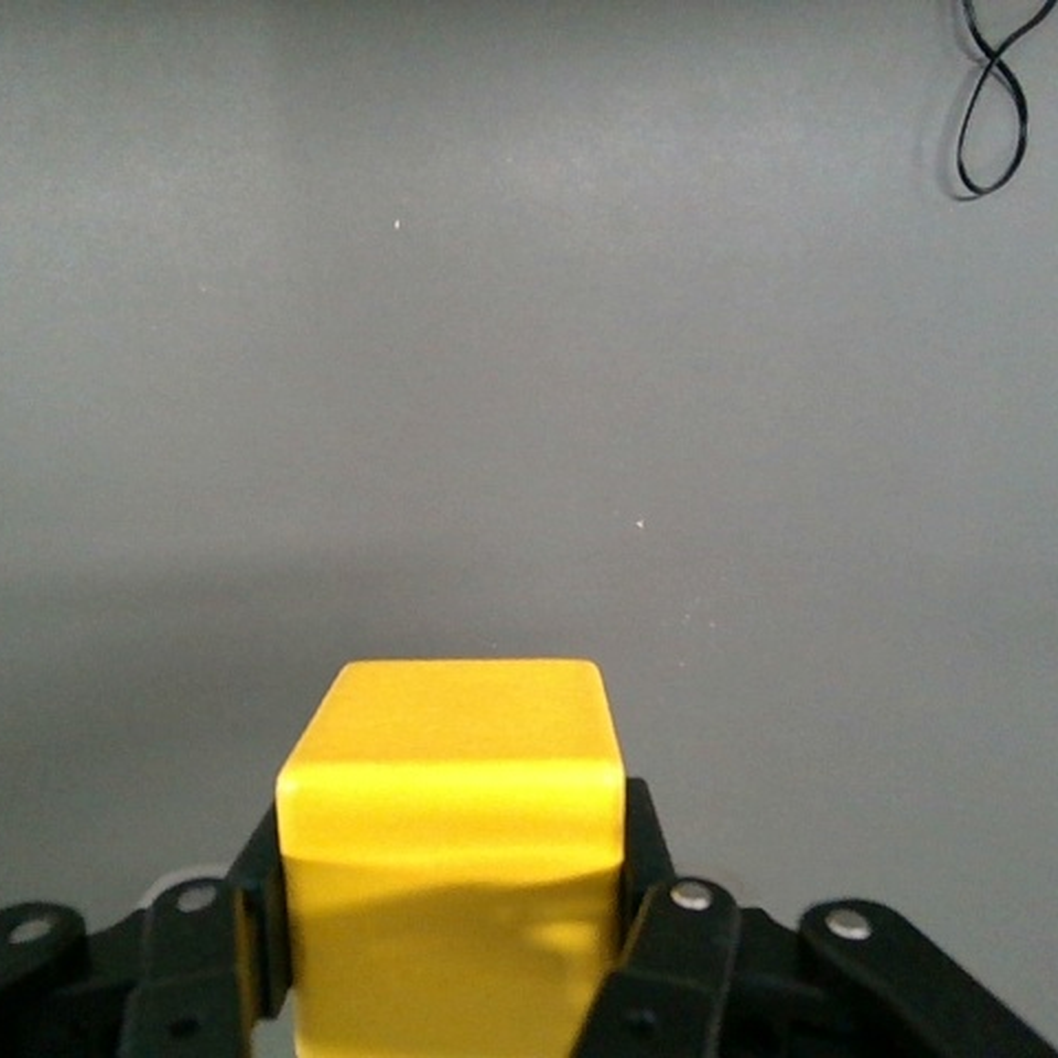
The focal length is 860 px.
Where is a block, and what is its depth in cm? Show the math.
Location: (450, 849)
Edge pixels: (283, 858), (624, 858)
Size in pixels = 624 - 283 = 341 px
Real size ≈ 4.7 cm
Distance = focal length * real size / size in pixels = 860 * 4.7 / 341 = 11.9 cm
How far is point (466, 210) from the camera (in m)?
0.497
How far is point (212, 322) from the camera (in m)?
0.511
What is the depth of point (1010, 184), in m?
0.499
